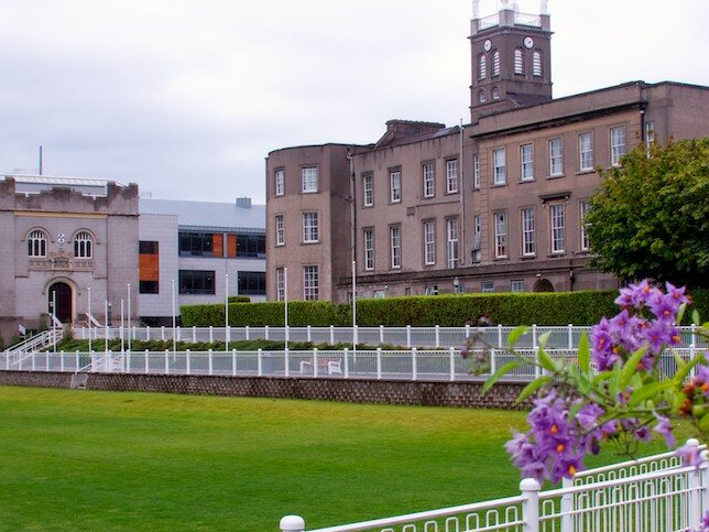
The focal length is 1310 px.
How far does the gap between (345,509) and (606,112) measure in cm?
3832

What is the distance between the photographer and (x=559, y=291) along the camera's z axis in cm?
5409

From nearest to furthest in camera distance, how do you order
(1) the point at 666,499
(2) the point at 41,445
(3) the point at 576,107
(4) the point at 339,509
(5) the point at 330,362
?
(1) the point at 666,499 → (4) the point at 339,509 → (2) the point at 41,445 → (5) the point at 330,362 → (3) the point at 576,107

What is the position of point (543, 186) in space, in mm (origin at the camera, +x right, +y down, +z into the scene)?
(8164, -3426, 56720)

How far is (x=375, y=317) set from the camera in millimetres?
56265

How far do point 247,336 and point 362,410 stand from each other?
52.3 ft

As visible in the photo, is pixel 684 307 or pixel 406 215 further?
pixel 406 215

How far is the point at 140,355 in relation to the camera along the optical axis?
5006cm

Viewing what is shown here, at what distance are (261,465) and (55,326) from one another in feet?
166

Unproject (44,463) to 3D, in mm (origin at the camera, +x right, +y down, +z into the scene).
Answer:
(-5846, 3719, 24790)

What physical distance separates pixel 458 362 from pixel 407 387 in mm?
2073

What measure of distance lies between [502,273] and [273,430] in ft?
92.3

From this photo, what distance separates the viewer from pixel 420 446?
26451 mm

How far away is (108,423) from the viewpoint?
34874 millimetres

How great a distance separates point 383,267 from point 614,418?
6344 centimetres

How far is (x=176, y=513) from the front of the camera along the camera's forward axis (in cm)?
1782

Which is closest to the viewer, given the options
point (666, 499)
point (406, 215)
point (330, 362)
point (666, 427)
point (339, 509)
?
point (666, 427)

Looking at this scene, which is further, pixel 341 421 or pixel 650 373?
pixel 341 421

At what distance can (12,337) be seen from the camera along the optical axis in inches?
2888

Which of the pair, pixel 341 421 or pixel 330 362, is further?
pixel 330 362

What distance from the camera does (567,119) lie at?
181 feet

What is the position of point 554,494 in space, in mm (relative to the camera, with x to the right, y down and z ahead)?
(1777, 2027, 11596)

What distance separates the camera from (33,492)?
2031cm
